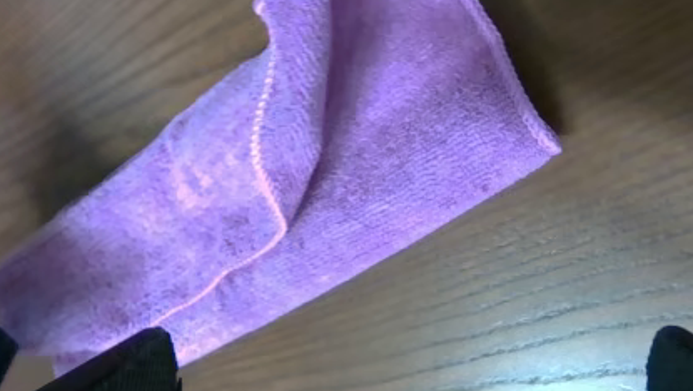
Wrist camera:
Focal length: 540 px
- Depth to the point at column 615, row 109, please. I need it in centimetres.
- It's 17.3 centimetres away.
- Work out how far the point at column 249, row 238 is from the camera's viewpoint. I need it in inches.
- About 9.3 inches.
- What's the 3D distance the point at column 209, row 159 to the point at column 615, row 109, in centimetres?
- approx 16.5 centimetres
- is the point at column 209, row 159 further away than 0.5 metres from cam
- No.
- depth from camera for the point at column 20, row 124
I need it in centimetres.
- It's about 38.2 centimetres away.
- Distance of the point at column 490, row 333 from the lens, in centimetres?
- Estimated at 20.2 centimetres.
